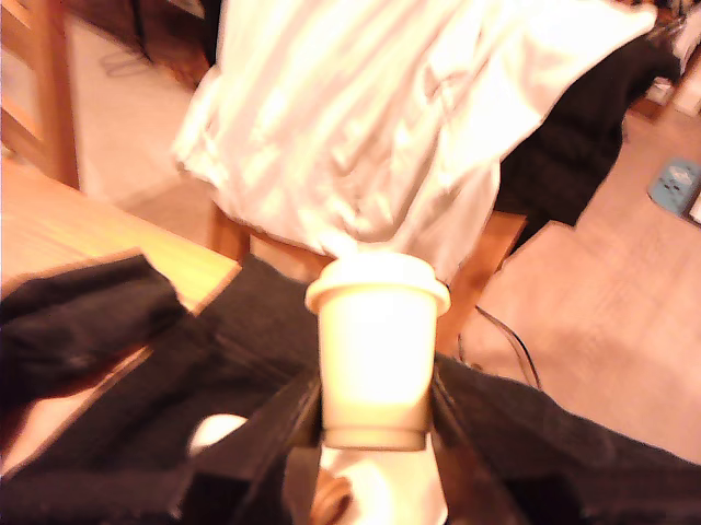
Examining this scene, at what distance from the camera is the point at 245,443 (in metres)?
0.09

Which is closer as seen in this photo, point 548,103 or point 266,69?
point 548,103

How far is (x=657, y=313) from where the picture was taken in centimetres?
146.7

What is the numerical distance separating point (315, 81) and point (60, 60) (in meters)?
0.29

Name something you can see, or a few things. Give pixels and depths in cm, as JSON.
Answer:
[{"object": "cream-white capsule", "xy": [376, 354], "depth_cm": 11.3}]

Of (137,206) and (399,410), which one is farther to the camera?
(137,206)

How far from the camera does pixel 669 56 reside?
0.32m

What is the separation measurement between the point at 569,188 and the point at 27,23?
21.82 inches

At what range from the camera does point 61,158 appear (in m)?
0.57

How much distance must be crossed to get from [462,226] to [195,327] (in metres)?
0.23

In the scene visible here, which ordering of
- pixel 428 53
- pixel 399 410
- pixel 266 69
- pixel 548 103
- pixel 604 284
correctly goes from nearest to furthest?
1. pixel 399 410
2. pixel 548 103
3. pixel 428 53
4. pixel 266 69
5. pixel 604 284

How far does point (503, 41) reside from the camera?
342mm

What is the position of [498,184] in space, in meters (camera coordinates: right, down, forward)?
(0.112, -0.064, 0.384)

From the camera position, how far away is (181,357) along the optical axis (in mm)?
286

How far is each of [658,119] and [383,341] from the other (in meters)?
2.77

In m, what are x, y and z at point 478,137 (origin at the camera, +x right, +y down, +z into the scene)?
(0.091, -0.095, 0.361)

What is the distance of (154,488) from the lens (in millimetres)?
54

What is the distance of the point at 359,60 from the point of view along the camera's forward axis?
0.42m
